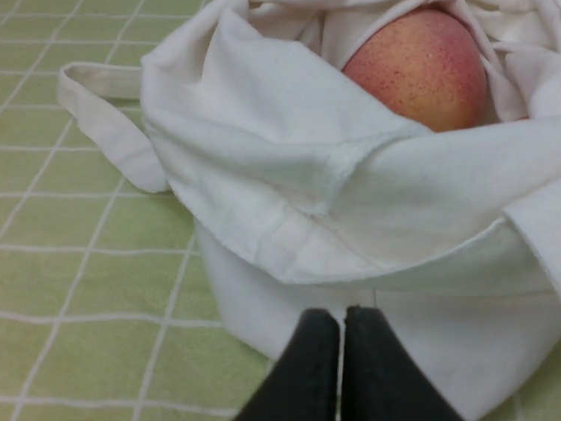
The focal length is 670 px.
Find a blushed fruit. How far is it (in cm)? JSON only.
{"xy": [417, 68], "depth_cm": 31.2}
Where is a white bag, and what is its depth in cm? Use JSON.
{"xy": [487, 228], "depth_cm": 19.2}
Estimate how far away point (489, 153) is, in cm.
19.3
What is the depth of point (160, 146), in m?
0.239
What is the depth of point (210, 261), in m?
0.260
